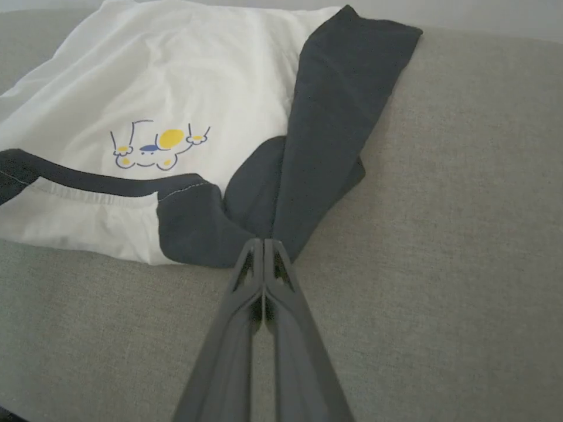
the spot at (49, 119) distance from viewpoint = 0.237 meters.
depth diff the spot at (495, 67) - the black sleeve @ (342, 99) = 0.045 meters.
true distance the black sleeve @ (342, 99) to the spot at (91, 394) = 0.312 meters.
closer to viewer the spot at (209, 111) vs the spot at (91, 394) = The spot at (91, 394).
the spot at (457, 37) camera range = 0.337 meters.
